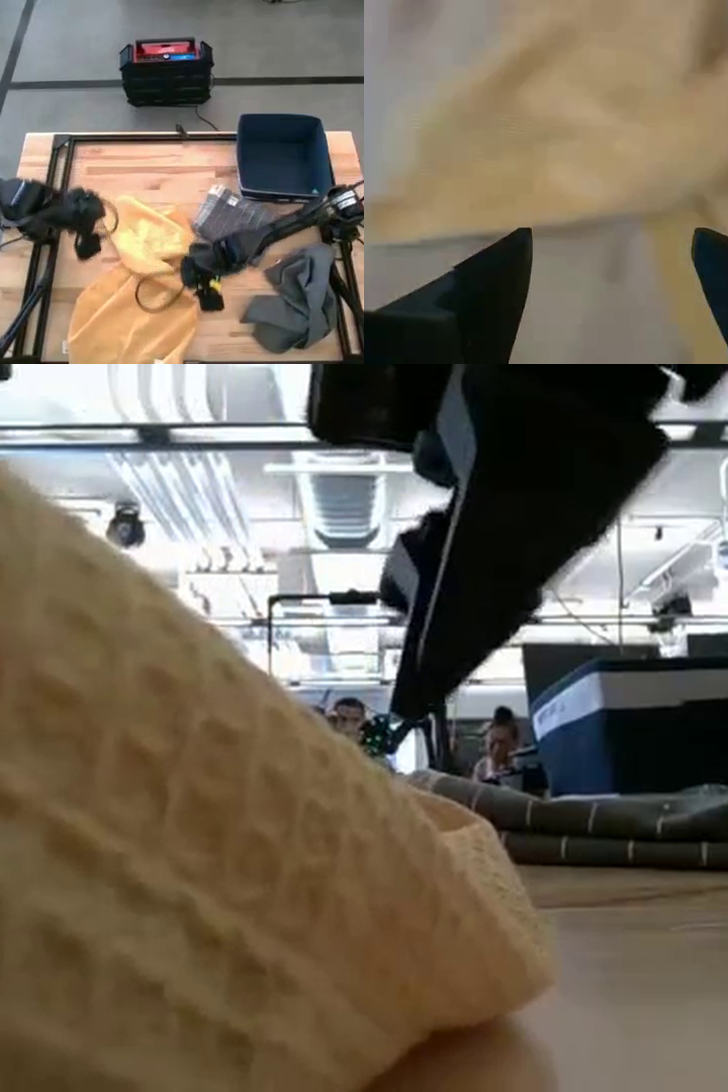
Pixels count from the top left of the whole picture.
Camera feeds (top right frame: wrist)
the cloth at pixel x=591, y=131 camera depth (centimeters) = 27.4
pixel x=605, y=30 distance to camera (centimeters) = 28.8
pixel x=558, y=290 depth (from camera) (centimeters) = 27.5
pixel x=577, y=287 depth from viewpoint (centimeters) = 27.5
lens-to-pixel x=436, y=36 distance (centimeters) = 29.4
pixel x=473, y=218 distance to camera (centimeters) = 28.0
